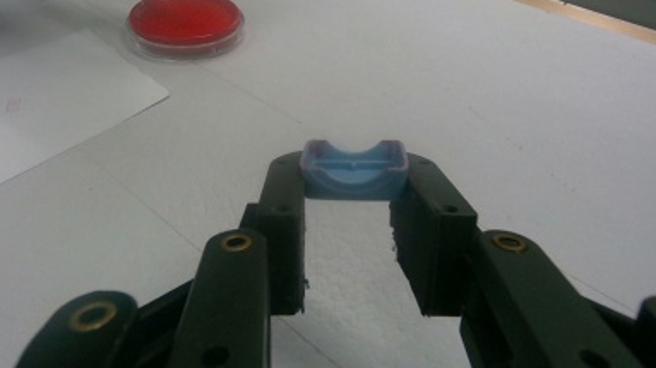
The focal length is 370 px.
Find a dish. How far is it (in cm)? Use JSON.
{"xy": [185, 16], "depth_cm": 26.3}
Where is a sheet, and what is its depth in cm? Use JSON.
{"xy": [29, 120], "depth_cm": 19.7}
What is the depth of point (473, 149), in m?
0.21
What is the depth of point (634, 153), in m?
0.22
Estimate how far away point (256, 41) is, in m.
0.27
